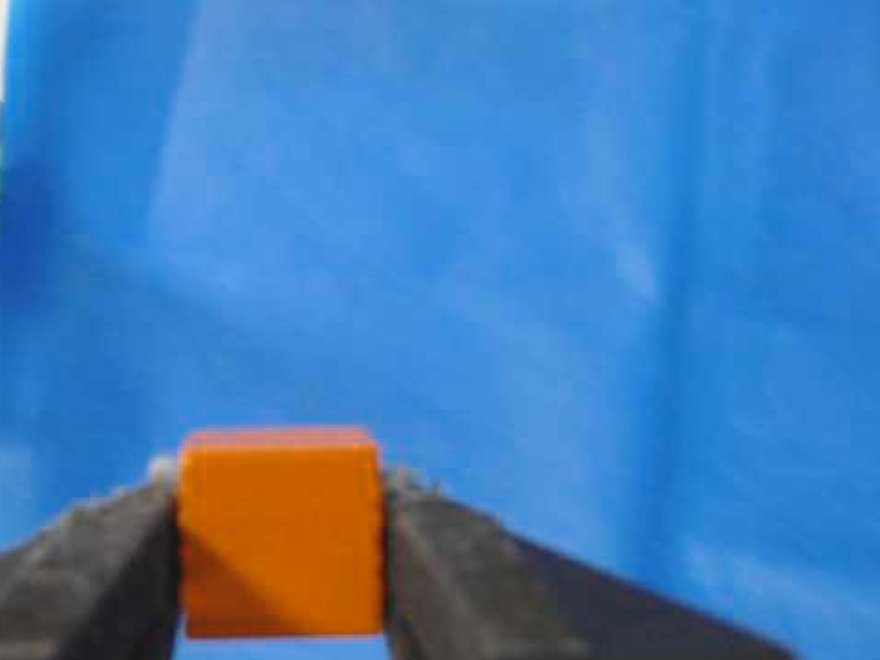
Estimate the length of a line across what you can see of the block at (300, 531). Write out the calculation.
Real size ≈ 2.2 cm
Opposite edges: (182, 534), (381, 530)
Apparent size = √((381 - 182)² + (534 - 530)²) = 199 px
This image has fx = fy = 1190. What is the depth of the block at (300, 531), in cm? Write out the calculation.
Depth = focal length · real size / apparent size = 1190 · 2.2 / 199 = 13.2 cm
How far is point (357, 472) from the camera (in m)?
0.131
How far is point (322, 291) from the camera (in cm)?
39.4
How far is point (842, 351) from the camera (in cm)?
36.8
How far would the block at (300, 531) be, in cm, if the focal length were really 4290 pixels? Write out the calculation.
Depth = focal length · real size / apparent size = 4290 · 2.2 / 199 = 47.4 cm
